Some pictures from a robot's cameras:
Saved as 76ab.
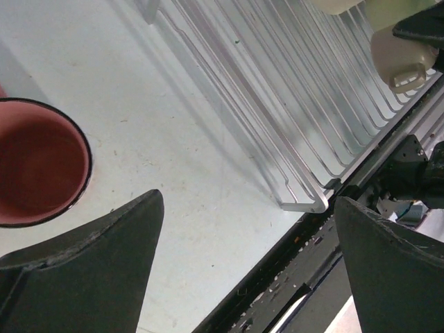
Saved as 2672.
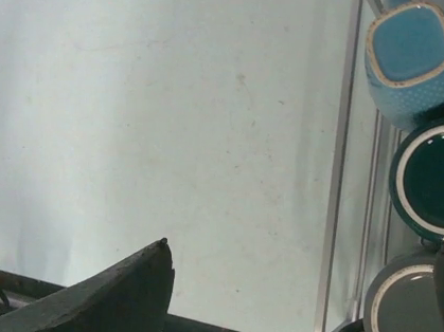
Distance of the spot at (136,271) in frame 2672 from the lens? 121 mm
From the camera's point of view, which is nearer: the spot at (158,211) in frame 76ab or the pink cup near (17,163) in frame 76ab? the spot at (158,211) in frame 76ab
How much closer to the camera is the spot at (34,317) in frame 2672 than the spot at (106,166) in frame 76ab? 246 mm
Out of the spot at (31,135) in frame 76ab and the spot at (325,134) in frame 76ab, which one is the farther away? the spot at (325,134) in frame 76ab
